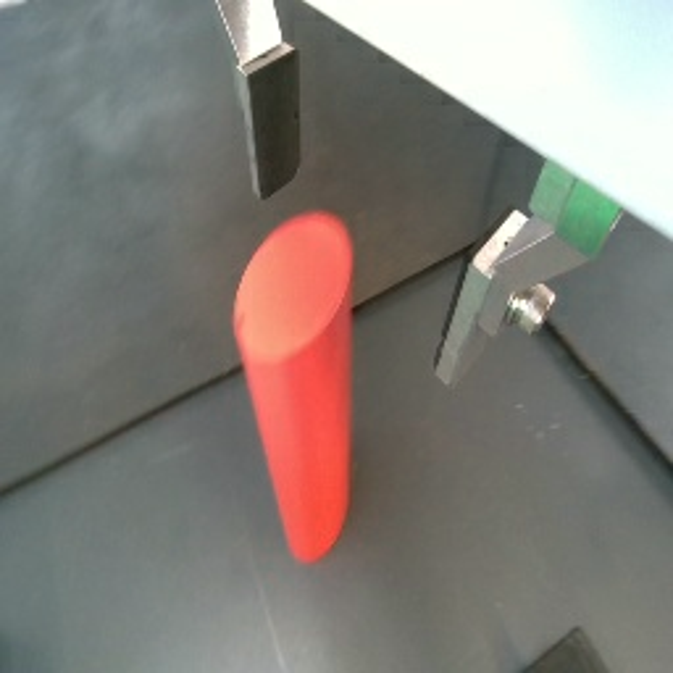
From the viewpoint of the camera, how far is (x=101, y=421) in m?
0.276

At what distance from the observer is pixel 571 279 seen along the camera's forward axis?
30.5cm

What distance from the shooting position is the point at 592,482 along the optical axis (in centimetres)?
25.8

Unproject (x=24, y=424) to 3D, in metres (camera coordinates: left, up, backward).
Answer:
(0.196, -0.041, -0.263)

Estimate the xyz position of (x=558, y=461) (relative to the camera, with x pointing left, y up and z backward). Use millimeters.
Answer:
(-150, -60, -266)

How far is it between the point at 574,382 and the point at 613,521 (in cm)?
7.6

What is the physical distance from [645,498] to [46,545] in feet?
1.217

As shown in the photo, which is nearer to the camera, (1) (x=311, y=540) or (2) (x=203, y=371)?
(1) (x=311, y=540)

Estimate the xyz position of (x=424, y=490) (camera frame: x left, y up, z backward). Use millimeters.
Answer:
(-61, -72, -260)

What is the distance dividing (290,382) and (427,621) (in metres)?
0.154

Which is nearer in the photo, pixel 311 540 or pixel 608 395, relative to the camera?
pixel 311 540

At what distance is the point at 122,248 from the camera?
272 mm

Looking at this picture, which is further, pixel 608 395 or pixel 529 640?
pixel 608 395

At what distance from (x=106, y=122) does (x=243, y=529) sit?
0.700 feet

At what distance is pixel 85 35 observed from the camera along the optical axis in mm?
256

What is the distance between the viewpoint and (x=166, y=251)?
0.921 ft

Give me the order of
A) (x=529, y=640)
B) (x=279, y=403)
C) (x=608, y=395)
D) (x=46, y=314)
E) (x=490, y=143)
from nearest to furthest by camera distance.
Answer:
(x=279, y=403) < (x=529, y=640) < (x=46, y=314) < (x=608, y=395) < (x=490, y=143)

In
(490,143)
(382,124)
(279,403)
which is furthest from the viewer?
(490,143)

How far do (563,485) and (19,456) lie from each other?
1.144 ft

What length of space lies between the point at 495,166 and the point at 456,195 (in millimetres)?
44

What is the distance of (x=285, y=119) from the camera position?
0.423 ft

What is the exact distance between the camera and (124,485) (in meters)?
0.269

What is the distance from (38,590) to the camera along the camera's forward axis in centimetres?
23.9
